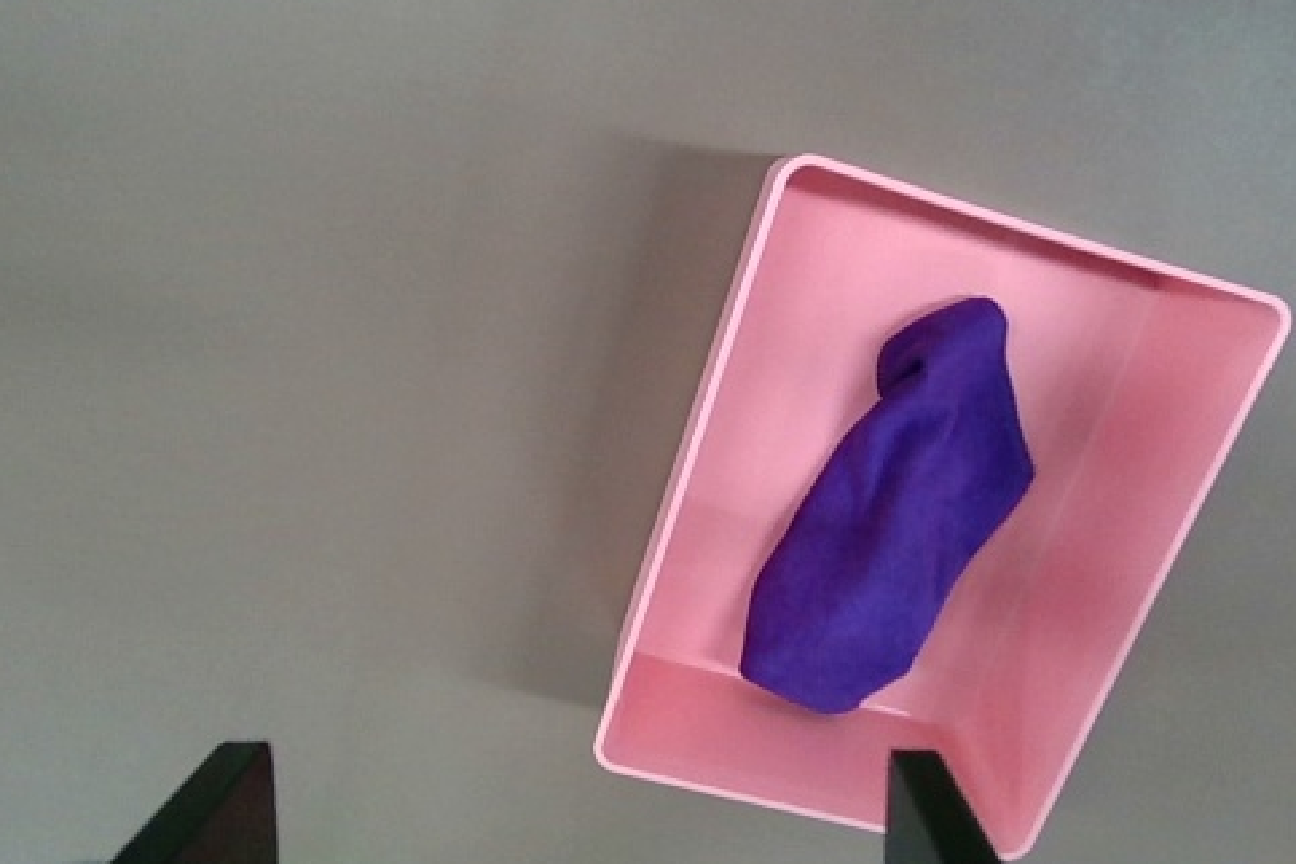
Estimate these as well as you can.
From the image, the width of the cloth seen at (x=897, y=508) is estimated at 10.3 centimeters.
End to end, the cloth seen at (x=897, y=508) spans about 24.2 centimeters.
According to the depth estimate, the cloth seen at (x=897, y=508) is 56.1 centimeters from the camera.
